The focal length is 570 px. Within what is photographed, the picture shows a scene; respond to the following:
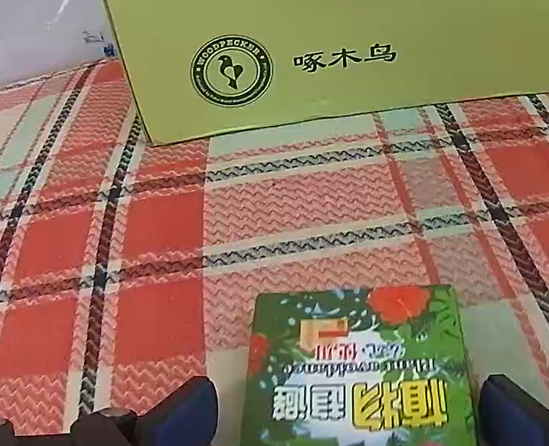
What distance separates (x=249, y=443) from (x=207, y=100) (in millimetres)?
166

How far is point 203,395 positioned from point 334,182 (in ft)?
0.399

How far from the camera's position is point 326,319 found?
153 mm

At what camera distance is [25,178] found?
0.270 m

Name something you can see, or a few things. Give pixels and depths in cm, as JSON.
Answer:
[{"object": "green leaf-print carton", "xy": [360, 395], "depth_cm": 13.4}, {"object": "lime-green storage box", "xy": [394, 35], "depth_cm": 23.7}]

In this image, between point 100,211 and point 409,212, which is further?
point 100,211

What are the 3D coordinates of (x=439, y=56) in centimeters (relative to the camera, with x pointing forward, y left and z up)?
(24.5, -7.4, 7.7)

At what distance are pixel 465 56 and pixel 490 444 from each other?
0.184m

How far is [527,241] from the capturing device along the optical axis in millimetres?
193

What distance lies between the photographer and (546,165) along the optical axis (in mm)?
223

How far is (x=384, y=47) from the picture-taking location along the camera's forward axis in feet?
0.791

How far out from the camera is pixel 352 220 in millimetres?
213

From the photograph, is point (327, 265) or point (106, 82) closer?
point (327, 265)

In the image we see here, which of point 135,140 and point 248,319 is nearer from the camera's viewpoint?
point 248,319

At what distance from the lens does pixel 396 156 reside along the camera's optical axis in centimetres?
23.8

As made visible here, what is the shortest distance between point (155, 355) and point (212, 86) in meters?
0.124

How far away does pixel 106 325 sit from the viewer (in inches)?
7.65

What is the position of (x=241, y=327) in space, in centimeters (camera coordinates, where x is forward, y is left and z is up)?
(18.5, 1.1, -3.4)
